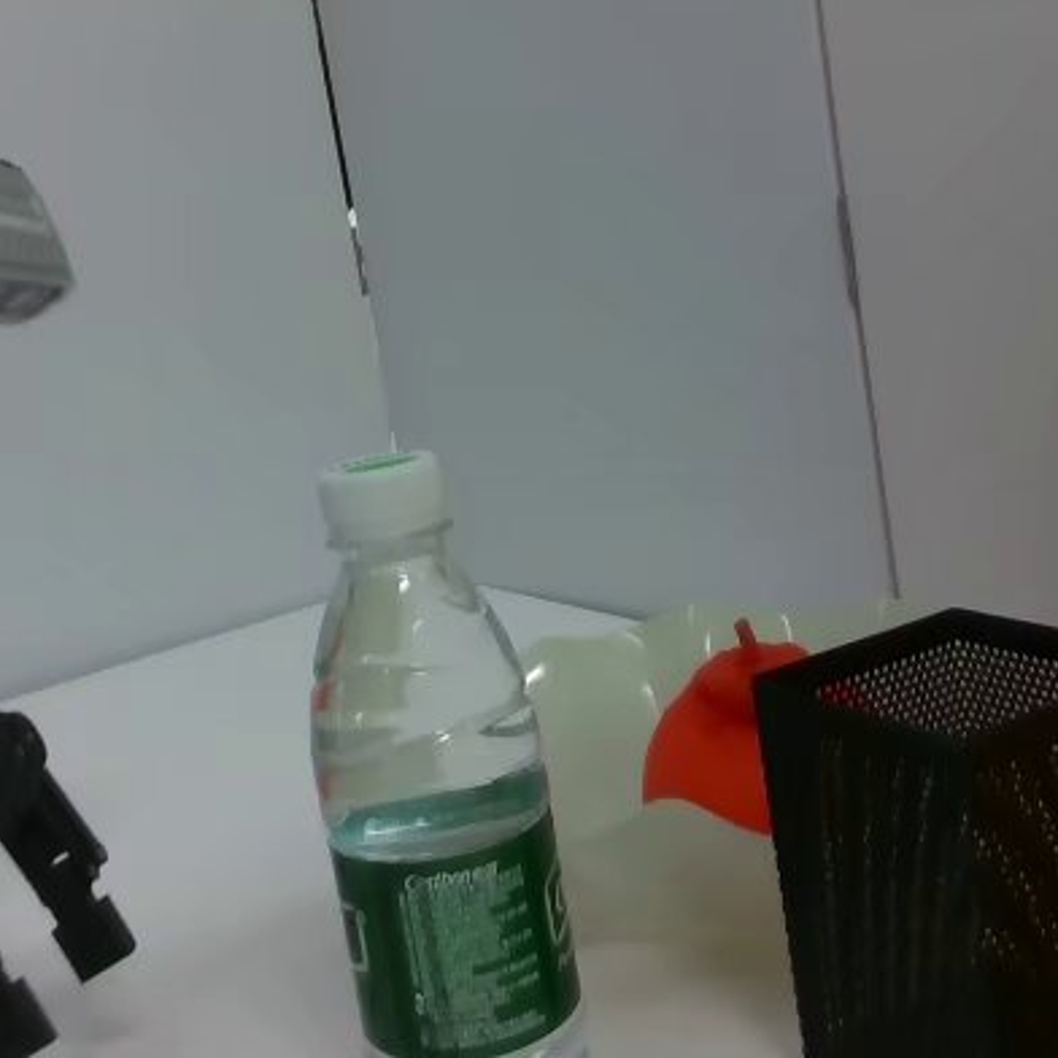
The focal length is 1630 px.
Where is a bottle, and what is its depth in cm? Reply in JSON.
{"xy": [430, 843], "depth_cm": 40.7}
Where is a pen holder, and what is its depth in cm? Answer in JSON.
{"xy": [959, 843], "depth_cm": 35.8}
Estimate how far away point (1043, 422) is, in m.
0.622
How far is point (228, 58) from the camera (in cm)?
98.2
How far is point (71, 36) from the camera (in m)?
0.937
